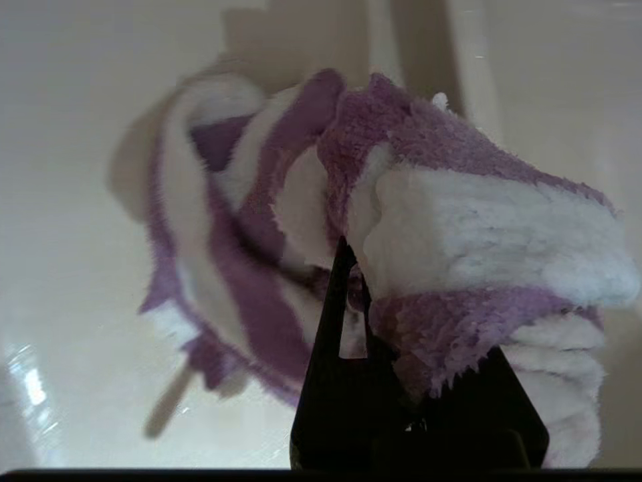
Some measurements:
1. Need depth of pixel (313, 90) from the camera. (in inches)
Approximately 8.5 in.
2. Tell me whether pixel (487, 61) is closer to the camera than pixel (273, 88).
No.
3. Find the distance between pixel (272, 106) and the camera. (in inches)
Approximately 8.5 in.
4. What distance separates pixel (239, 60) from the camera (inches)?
Approximately 8.8 in.
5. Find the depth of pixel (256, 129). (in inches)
Approximately 8.4 in.
